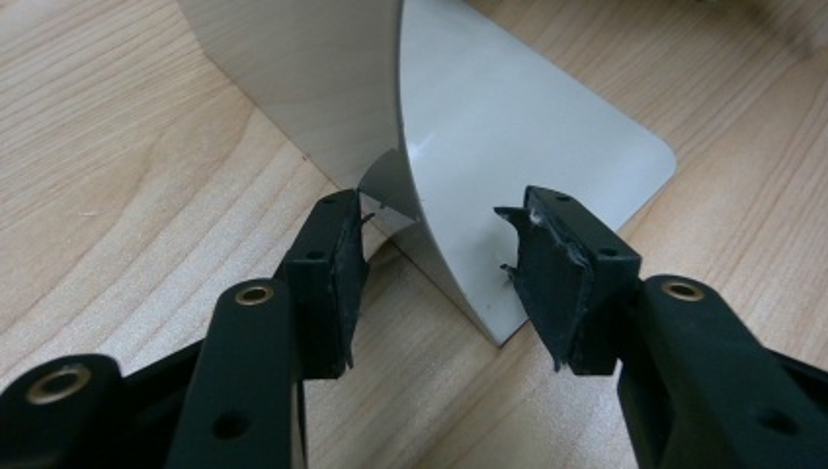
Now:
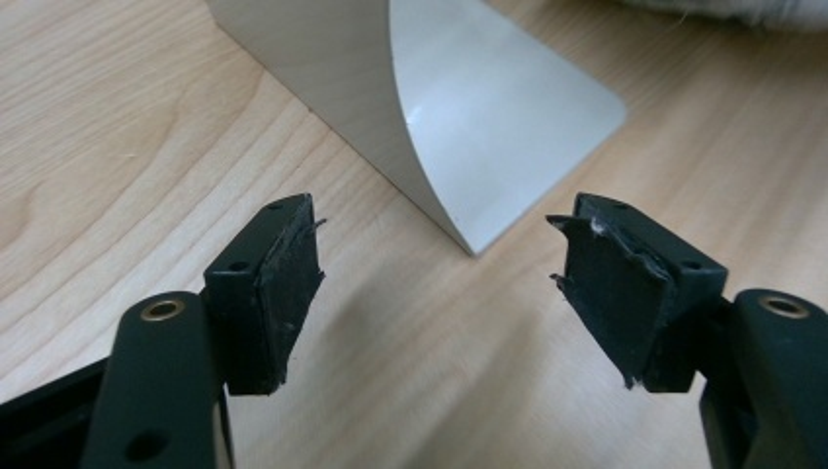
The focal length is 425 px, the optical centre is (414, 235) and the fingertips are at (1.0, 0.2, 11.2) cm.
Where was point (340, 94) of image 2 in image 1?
[344, 138]
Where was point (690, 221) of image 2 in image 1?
[759, 298]
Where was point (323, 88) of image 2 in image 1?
[322, 130]
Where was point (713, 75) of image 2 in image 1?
[773, 113]
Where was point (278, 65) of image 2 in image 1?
[272, 102]
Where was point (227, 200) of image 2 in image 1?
[204, 269]
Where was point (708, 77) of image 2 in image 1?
[767, 115]
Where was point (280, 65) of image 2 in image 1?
[274, 102]
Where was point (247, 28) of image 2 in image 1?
[240, 59]
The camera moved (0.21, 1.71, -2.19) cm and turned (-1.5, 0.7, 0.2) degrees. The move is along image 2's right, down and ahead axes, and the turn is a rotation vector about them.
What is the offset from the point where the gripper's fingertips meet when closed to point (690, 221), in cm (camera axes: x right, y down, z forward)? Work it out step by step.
Same point in image 1: (759, 298)
Lens distortion: small
Without the rotation = (759, 298) rotated by (1.5, -0.7, -0.2) degrees = (749, 285)
Disparity in y = 285 - 221 = 64 px
Pixels from centre = 285 - 235 = 50 px
Depth = (focal length * move down - pixels from centre * move ahead) / disparity = (425 * 1.71 - 50 * (-2.19)) / 64 = (726.75 - (-109.5)) / 64 = 836.25 / 64 = 13.1 cm
Right of the camera = (x - centre x) * depth / focal length = (690 - 414) * 13.1 / 425 = 8.5 cm
Down from the camera = (y - centre y) * depth / focal length = (221 - 235) * 13.1 / 425 = -0.4 cm
From the fingertips = (right, down, depth) - fingertips = (8.5, -0.4, 13.1) - (1.0, 0.2, 11.2) = (7.5, -0.6, 1.9) cm
Between the fingers? no
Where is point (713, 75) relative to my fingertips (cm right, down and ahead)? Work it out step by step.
Same point in image 1: (773, 113)
Lens distortion: small
Without the rotation = (773, 113) rotated by (1.5, -0.7, -0.2) degrees = (767, 101)
Disparity in x = 767 - 713 = 54 px
Pixels from centre = 767 - 414 = 353 px
Depth = (focal length * move right - pixels from centre * move ahead) / disparity = (425 * 0.21 - 353 * (-2.19)) / 54 = (89.25 - (-773.07)) / 54 = 862.32 / 54 = 16.0 cm
Right of the camera ≈ 11.4 cm
Down from the camera ≈ -6.1 cm
From the fingertips = (right, down, depth) - fingertips = (11.4, -6.1, 16.0) - (1.0, 0.2, 11.2) = (10.4, -6.3, 4.8) cm
Between the fingers? no
